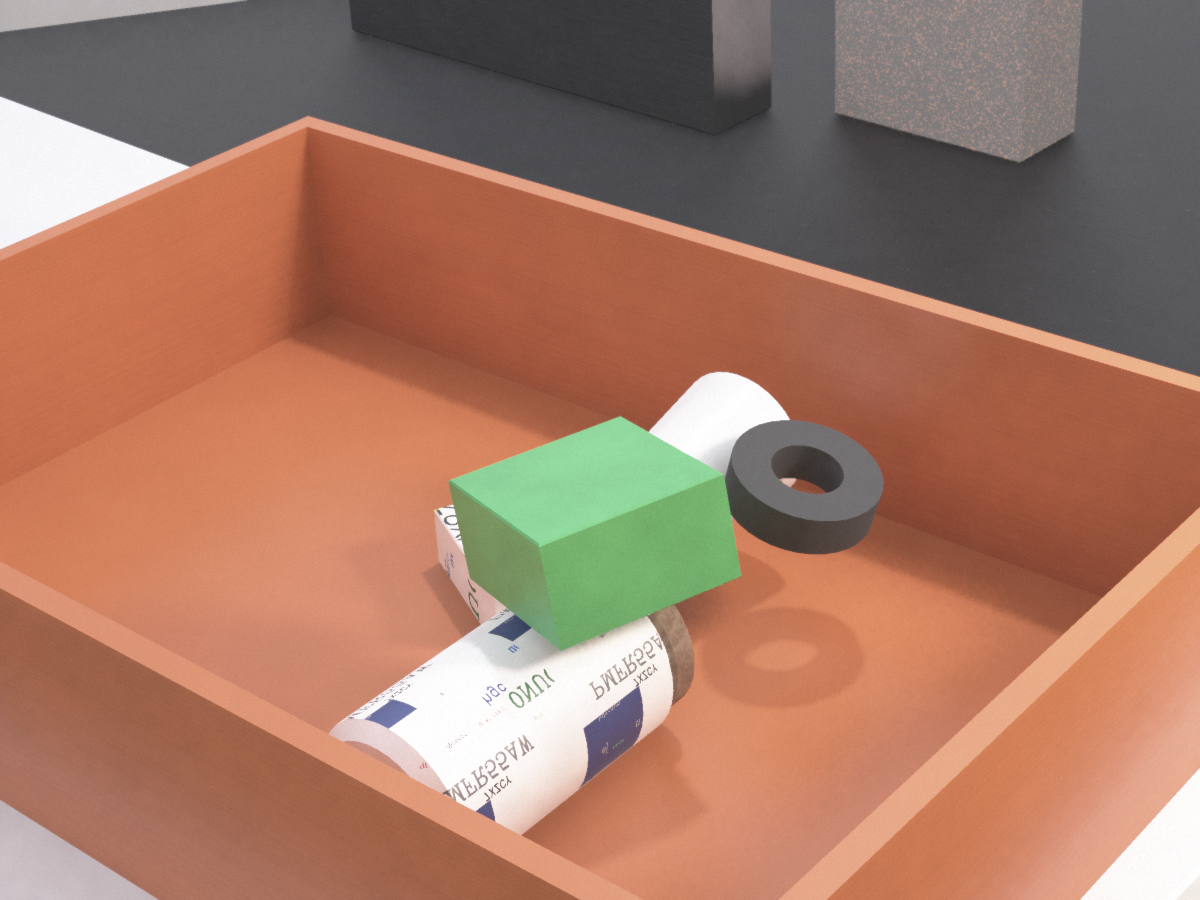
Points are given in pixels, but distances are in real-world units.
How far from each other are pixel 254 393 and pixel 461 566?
0.810 ft

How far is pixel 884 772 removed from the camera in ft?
2.88

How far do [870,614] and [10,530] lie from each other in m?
0.43

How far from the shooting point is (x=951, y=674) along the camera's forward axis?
0.93 m

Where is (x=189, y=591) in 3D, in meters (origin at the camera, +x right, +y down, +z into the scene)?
(-0.193, 0.066, 1.020)

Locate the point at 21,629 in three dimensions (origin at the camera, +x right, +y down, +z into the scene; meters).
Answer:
(-0.218, 0.068, 0.818)

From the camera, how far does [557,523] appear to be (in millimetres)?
819

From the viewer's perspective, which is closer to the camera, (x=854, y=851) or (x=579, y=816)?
(x=854, y=851)

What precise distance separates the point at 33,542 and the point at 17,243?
15.1 centimetres

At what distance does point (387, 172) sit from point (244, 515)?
0.22 meters

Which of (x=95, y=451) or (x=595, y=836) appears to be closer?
(x=595, y=836)

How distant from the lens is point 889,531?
1034 mm

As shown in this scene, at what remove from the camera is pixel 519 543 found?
32.39 inches

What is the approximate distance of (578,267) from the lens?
1.11 metres

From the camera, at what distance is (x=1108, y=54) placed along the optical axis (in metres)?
3.58

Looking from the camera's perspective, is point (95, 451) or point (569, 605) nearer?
point (569, 605)

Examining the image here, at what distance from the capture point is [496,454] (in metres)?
1.12
